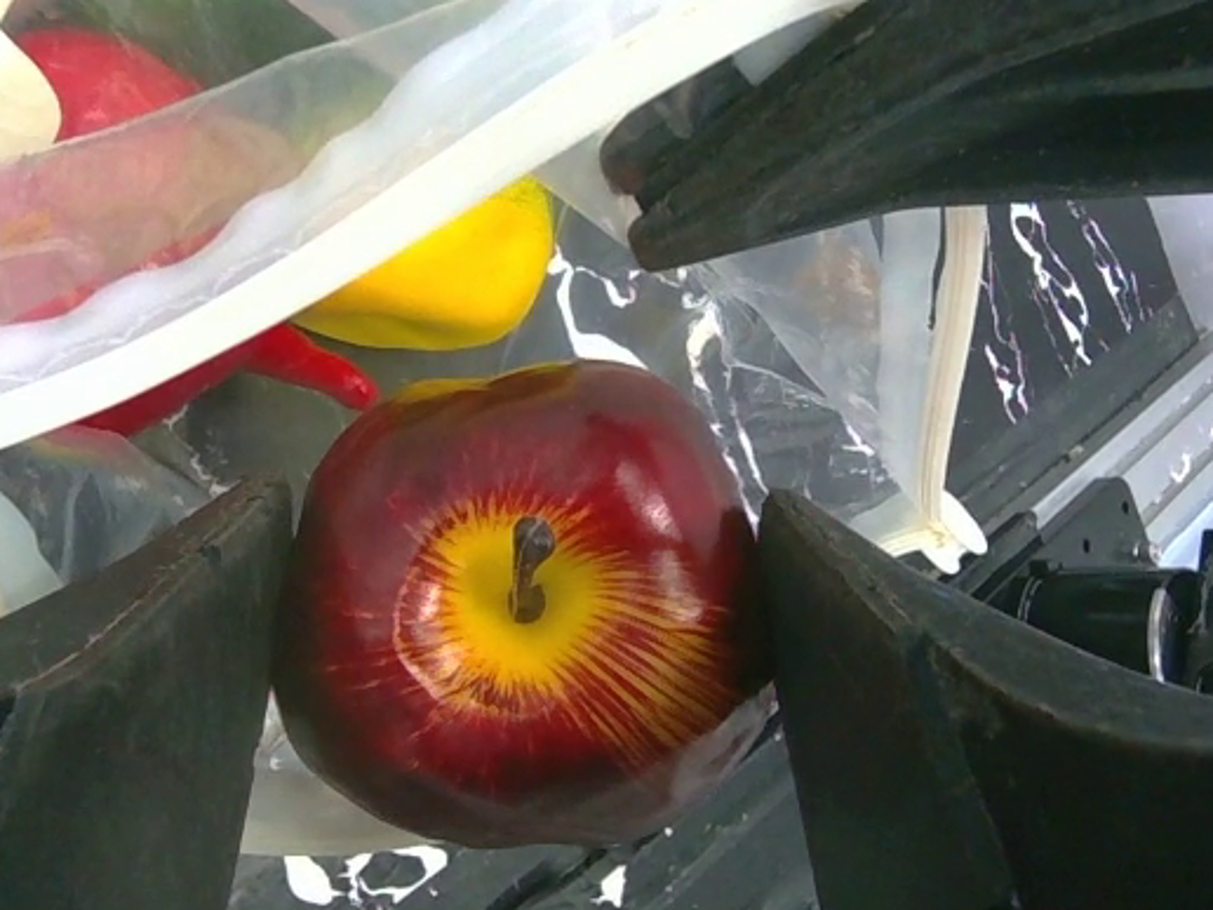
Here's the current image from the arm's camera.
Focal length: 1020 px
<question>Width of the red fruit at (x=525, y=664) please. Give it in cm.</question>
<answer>Looks like 6.1 centimetres.</answer>
